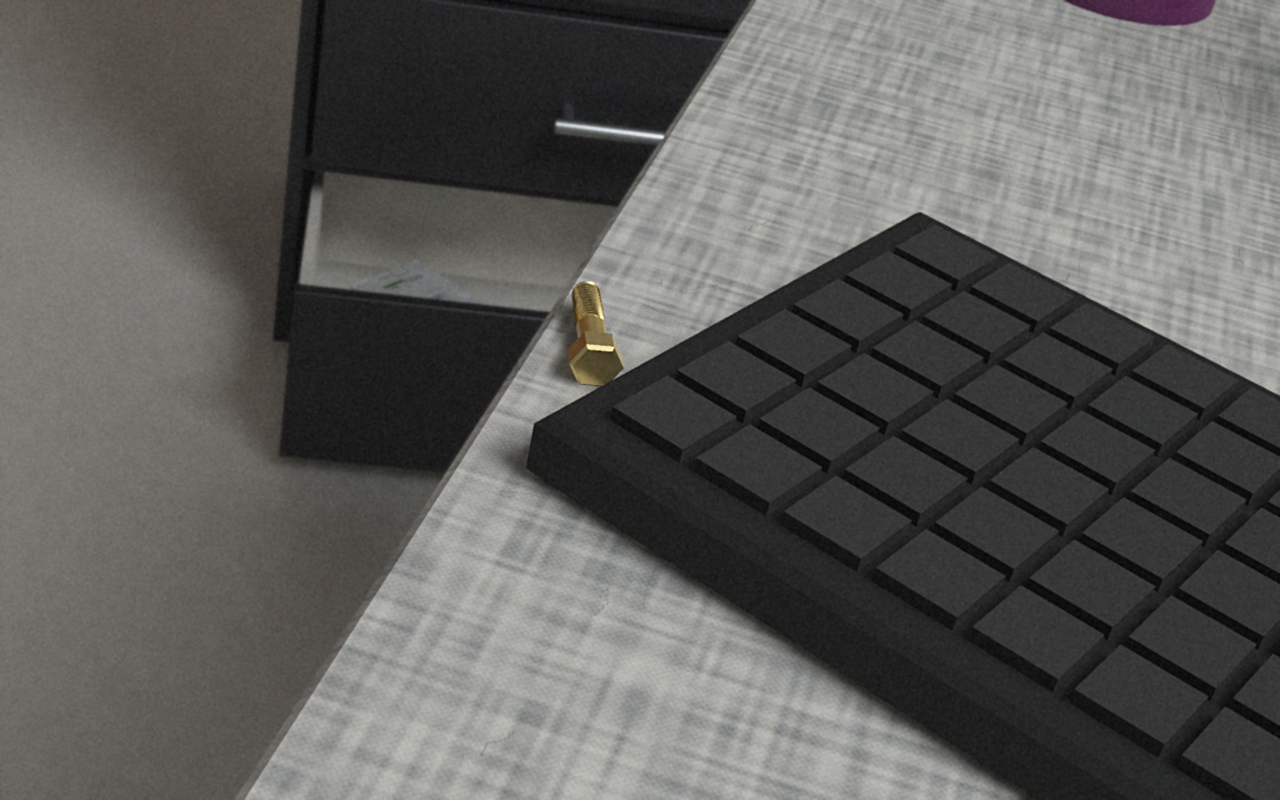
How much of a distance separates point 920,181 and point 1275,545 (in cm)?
16.0

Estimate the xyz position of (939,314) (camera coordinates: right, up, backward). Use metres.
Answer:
(0.060, 0.017, -0.406)

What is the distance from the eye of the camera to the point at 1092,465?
0.37 m

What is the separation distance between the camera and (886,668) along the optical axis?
328 millimetres

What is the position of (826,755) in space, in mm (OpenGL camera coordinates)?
(29, -56, -320)

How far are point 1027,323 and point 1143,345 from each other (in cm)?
2.4

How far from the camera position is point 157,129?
186.0 centimetres

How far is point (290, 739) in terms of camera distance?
303 millimetres

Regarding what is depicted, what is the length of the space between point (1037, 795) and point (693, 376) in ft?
0.33

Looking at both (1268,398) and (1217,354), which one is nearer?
(1268,398)

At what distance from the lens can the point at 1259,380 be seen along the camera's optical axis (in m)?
0.44

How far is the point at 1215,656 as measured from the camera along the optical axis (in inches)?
13.00

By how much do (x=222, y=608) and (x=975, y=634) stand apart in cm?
107.8

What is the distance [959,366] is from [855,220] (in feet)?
0.28

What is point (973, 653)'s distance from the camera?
1.066 feet

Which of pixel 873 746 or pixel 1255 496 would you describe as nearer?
pixel 873 746

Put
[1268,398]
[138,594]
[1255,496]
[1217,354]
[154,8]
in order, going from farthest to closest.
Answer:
[154,8]
[138,594]
[1217,354]
[1268,398]
[1255,496]

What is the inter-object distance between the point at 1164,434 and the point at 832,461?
0.07 m

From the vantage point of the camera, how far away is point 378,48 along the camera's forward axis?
1462 mm

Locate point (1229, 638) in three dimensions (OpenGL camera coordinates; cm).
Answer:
(9.8, -3.9, -33.5)

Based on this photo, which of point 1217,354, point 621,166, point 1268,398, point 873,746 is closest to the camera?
point 873,746

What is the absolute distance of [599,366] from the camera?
39.1cm

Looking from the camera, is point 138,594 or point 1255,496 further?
point 138,594
